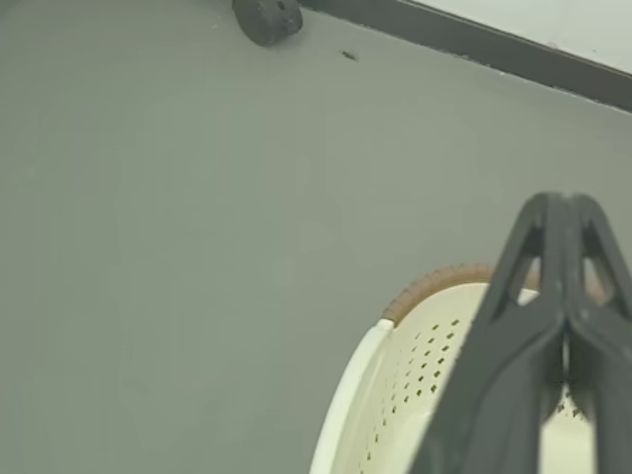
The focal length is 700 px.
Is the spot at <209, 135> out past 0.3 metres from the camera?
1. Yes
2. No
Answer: 1.
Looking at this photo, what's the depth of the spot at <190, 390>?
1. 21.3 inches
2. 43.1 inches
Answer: 1.
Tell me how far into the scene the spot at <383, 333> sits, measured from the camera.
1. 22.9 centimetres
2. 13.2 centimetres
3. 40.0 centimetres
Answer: 3.
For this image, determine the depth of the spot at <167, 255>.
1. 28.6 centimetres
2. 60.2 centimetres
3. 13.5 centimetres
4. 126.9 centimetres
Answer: 2.
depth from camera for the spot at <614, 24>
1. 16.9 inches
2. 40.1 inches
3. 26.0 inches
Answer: 3.
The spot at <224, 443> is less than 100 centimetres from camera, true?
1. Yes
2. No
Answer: 1.
